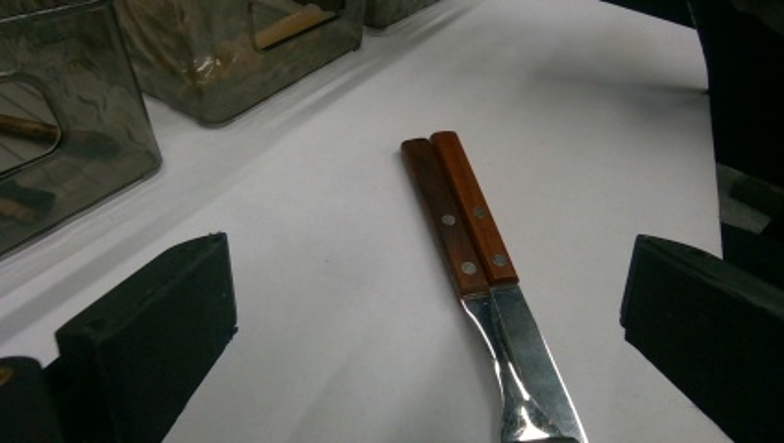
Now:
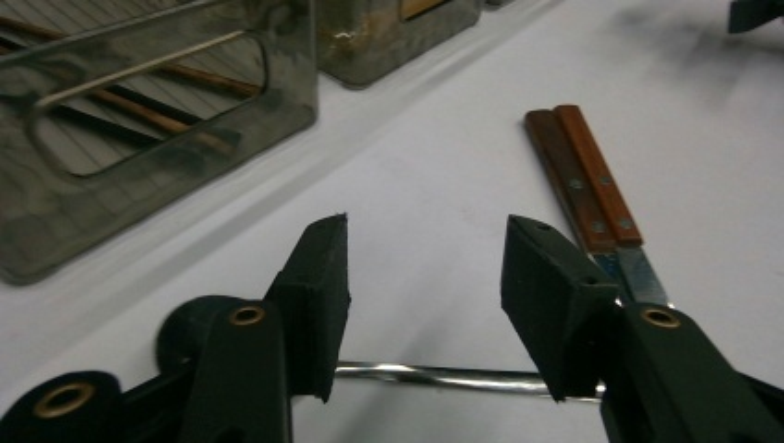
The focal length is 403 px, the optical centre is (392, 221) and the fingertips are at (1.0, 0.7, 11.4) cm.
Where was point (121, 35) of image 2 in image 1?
out of view
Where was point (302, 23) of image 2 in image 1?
[100, 59]
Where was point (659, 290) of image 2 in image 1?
[535, 333]
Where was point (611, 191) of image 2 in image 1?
[485, 224]
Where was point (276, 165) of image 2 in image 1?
[100, 226]
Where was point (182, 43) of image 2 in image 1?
out of view
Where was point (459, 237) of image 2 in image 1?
[318, 294]
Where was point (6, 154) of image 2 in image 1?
out of view
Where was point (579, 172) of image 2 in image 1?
[453, 206]
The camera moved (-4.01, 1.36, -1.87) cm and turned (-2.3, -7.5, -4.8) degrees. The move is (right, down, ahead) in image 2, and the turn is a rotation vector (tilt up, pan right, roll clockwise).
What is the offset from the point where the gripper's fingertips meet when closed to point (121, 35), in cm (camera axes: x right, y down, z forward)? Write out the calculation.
Same point in image 1: out of view, so can't triangulate
Depth by eye ≈ 12.0 cm
Right of the camera = (x - centre x) × depth / focal length = (121 - 392) × 12.0 / 403 = -8.1 cm
Down from the camera = (y - centre y) × depth / focal length = (35 - 221) × 12.0 / 403 = -5.5 cm
From the fingertips = (right, down, depth) - fingertips = (-8.1, -5.5, 12.0) - (1.0, 0.7, 11.4) = (-9.1, -6.2, 0.6) cm
Between the fingers? no
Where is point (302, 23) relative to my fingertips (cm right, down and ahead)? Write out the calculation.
Same point in image 1: (100, 59)
Lens distortion: small
Corrected for the turn = (100, 59) rotated by (2.3, 7.5, 4.8) degrees = (183, 33)
Shift in x = 183 - 302 = -119 px
Pixels from centre = 183 - 392 = -209 px
Depth = (focal length × move right - pixels from centre × move ahead) / shift = (403 × (-4.01) - (-209) × (-1.87)) / (-119) = (-1616.03 - 390.83) / (-119) = -2006.86 / (-119) = 16.9 cm
Right of the camera = (x - centre x) × depth / focal length = (302 - 392) × 16.9 / 403 = -3.8 cm
Down from the camera = (y - centre y) × depth / focal length = (23 - 221) × 16.9 / 403 = -8.3 cm
From the fingertips = (right, down, depth) - fingertips = (-3.8, -8.3, 16.9) - (1.0, 0.7, 11.4) = (-4.8, -9.0, 5.5) cm
Between the fingers? no
